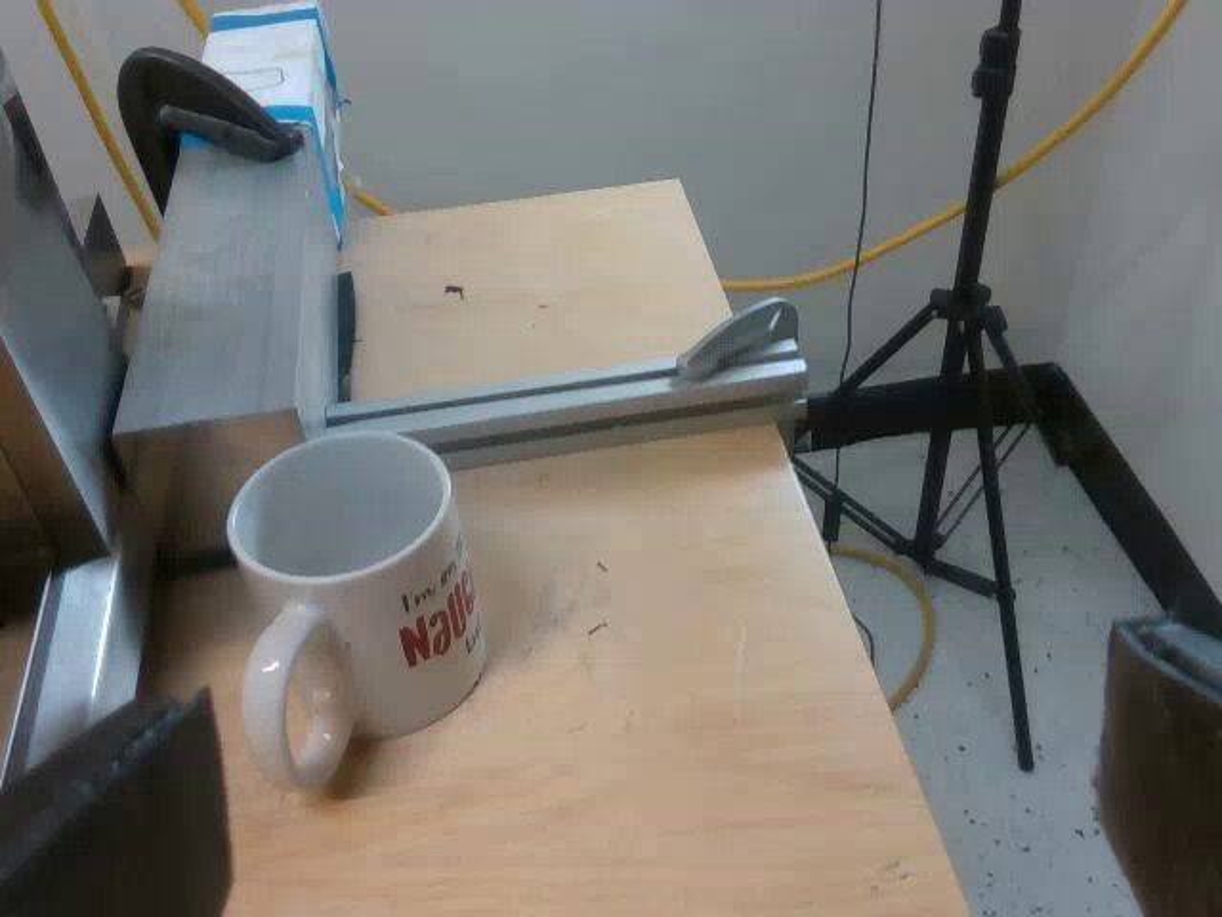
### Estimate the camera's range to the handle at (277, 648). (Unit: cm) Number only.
39.2

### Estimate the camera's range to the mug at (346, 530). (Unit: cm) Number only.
47.7

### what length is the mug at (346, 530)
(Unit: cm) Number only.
11.6

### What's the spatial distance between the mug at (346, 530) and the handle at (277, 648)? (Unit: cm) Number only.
9.2

